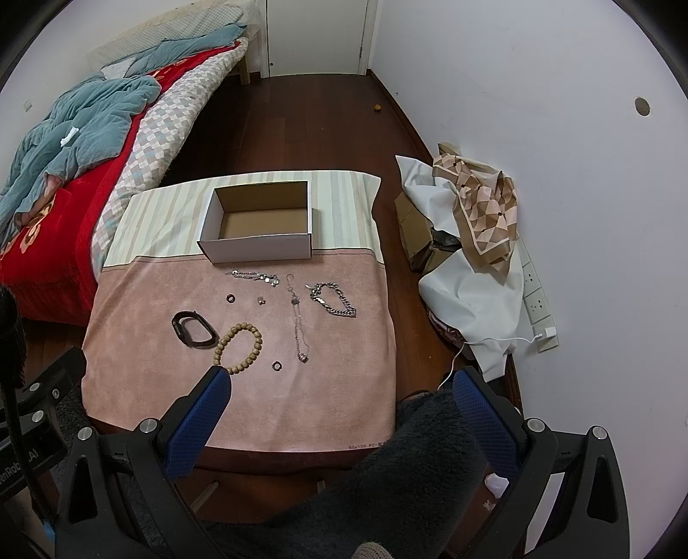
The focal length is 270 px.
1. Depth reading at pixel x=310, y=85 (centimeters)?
Approx. 162.9 cm.
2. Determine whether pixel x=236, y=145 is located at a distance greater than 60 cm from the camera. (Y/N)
Y.
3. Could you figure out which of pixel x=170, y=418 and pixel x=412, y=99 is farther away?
Pixel x=412, y=99.
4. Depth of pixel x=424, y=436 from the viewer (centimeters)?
Approx. 27.3 cm.
